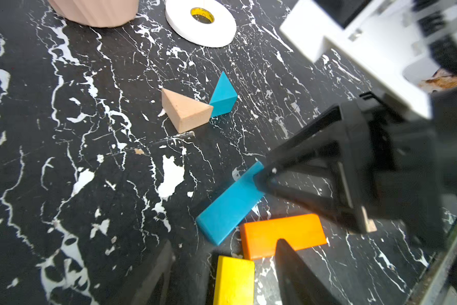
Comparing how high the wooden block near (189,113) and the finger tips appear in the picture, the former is higher.
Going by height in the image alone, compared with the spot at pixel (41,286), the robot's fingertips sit higher.
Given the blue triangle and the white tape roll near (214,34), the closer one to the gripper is the blue triangle.
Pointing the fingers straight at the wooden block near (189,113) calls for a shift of 3.6 cm left and 3.9 cm up.
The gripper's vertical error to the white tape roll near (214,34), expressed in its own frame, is 11.7 cm up.
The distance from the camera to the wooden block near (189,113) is 17.8 cm.
